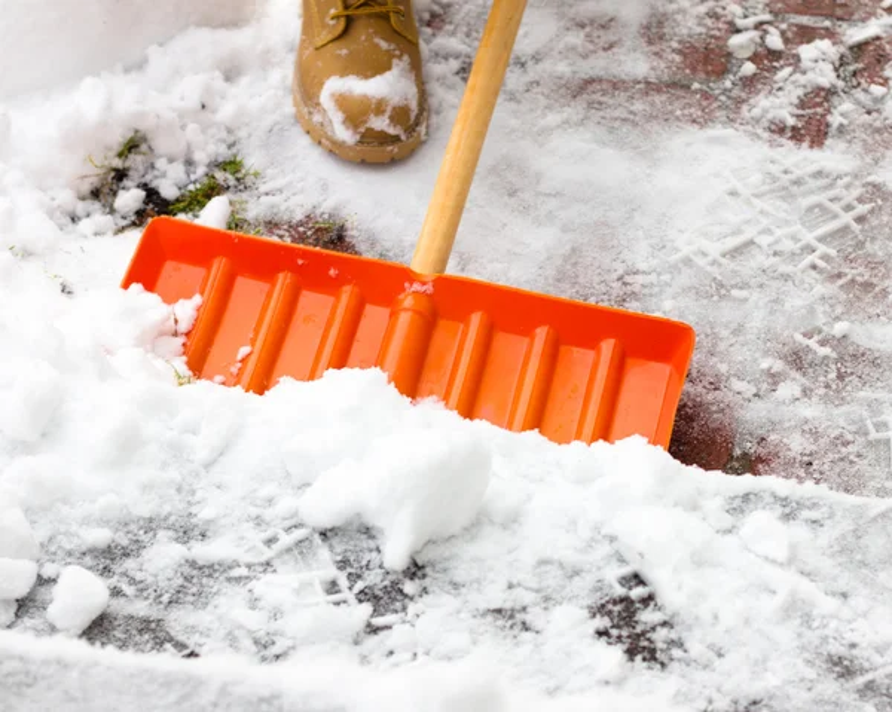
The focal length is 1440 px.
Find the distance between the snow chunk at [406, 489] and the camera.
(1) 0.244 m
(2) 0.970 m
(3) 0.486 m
2
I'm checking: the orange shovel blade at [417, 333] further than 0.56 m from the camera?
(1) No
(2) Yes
2
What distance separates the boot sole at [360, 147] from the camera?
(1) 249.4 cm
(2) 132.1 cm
2
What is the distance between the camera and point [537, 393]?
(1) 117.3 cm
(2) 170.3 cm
1
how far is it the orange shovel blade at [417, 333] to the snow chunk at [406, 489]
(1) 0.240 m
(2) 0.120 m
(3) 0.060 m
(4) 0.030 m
1
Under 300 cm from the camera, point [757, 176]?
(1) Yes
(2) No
1
